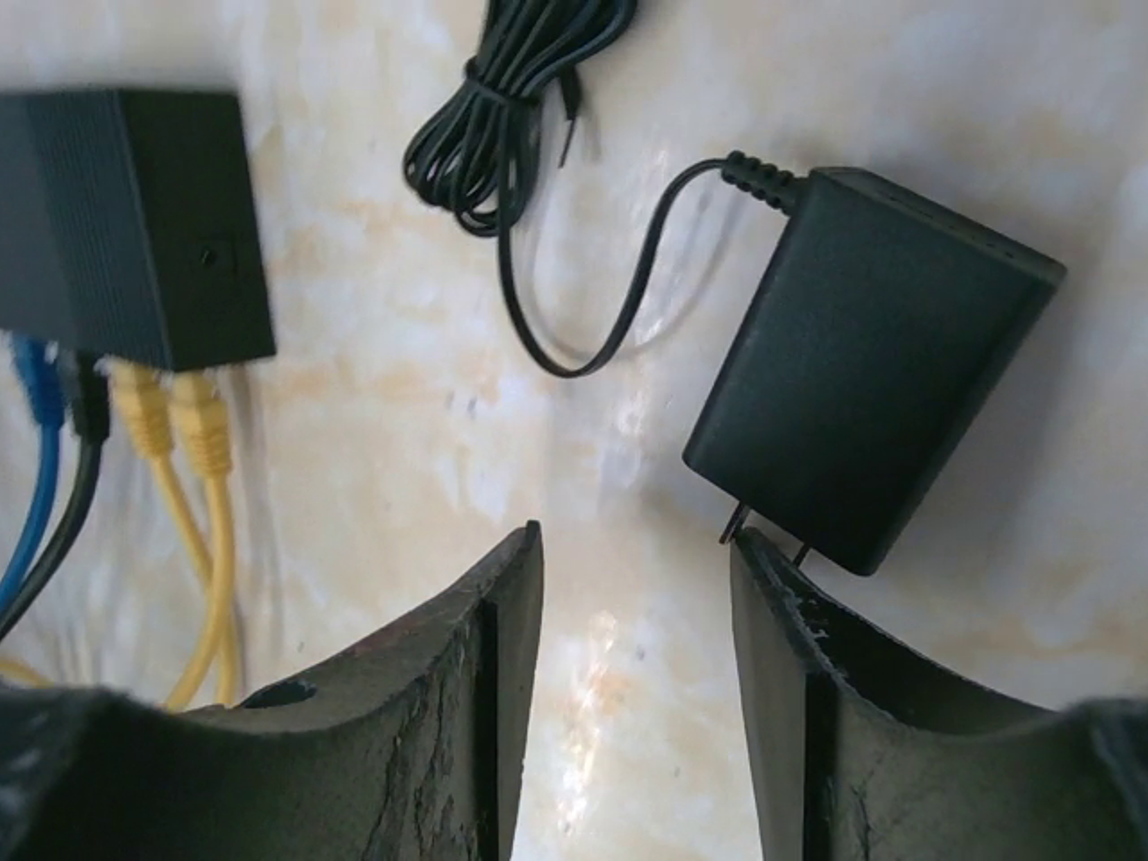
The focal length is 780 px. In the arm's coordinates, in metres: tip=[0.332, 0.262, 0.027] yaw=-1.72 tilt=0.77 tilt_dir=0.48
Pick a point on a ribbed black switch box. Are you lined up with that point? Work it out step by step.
Ribbed black switch box: pixel (72, 192)
Where the gripper would land if lowered vertically: (667, 521)
Error right in the picture ≈ -0.149 m
Error up in the picture ≈ 0.067 m
Picture right, in the arm's axes = (cos(yaw), sin(yaw)) = (cos(-1.72), sin(-1.72)) = (-0.149, -0.989)
Picture up, in the arm's axes = (-sin(yaw), cos(yaw)) = (0.989, -0.149)
Move = error right × picture right + error up × picture up = -0.149 × (-0.149, -0.989) + 0.067 × (0.989, -0.149) = (0.088, 0.137) m
Goal = tip + move = (0.332, 0.262) + (0.088, 0.137) = (0.420, 0.399) m
Distance to move = √(0.088² + 0.137²) = 0.163 m
Lined up (within 0.02 m)? 0.163 ≥ 0.02, so no
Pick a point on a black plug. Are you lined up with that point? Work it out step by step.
Black plug: pixel (901, 295)
Where the gripper would land if lowered vertically: (667, 521)
Error right in the picture ≈ 0.049 m
Error up in the picture ≈ 0.051 m
Picture right, in the arm's axes = (cos(yaw), sin(yaw)) = (cos(-1.72), sin(-1.72)) = (-0.149, -0.989)
Picture up, in the arm's axes = (-sin(yaw), cos(yaw)) = (0.989, -0.149)
Move = error right × picture right + error up × picture up = 0.049 × (-0.149, -0.989) + 0.051 × (0.989, -0.149) = (0.043, -0.056) m
Goal = tip + move = (0.332, 0.262) + (0.043, -0.056) = (0.375, 0.206) m
Distance to move = √(0.043² + (-0.056)²) = 0.071 m
Lined up (within 0.02 m)? 0.071 ≥ 0.02, so no
